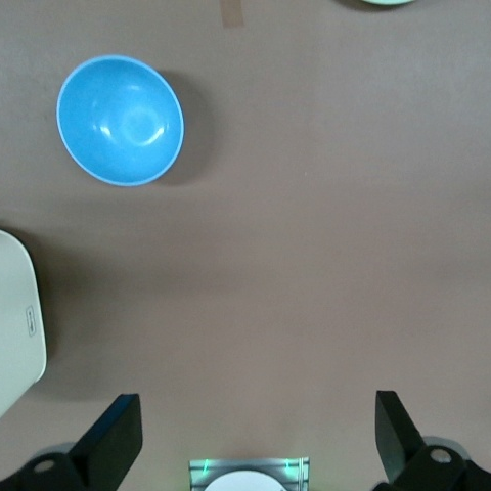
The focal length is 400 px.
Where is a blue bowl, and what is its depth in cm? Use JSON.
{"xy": [120, 113], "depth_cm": 47.1}
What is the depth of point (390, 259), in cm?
54.5
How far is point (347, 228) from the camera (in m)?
0.530
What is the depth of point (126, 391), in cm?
59.2
